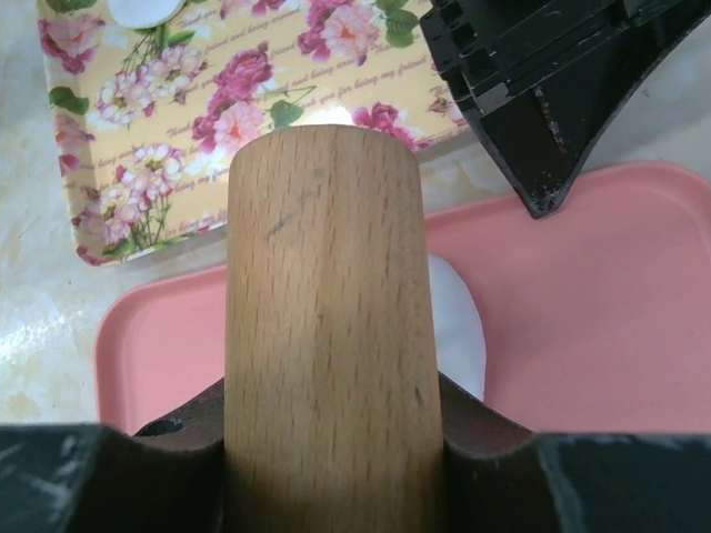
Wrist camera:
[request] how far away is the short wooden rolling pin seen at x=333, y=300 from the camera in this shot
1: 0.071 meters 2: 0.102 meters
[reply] 1
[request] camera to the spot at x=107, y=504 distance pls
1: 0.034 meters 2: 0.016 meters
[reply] 1
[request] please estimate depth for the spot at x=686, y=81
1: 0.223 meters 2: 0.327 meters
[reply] 1
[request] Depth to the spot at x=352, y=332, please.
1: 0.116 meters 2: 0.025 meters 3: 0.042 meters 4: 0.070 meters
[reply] 4
